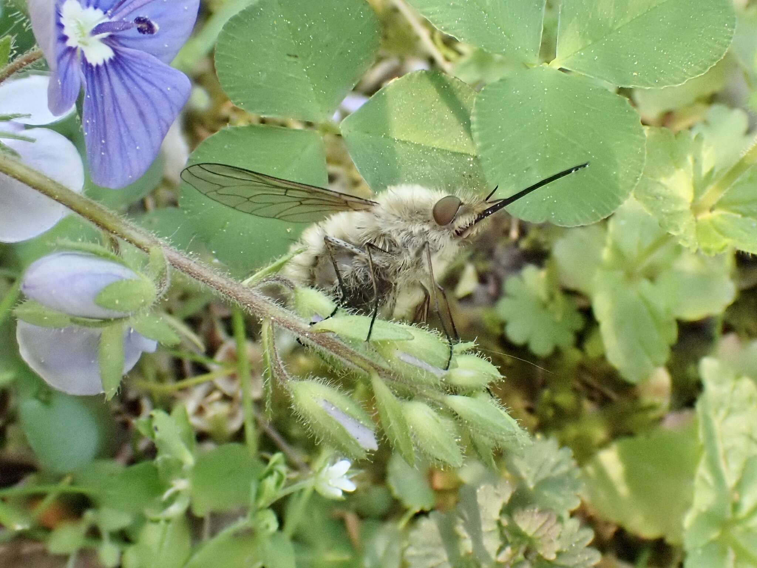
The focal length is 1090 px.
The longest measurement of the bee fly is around 18 millimetres.
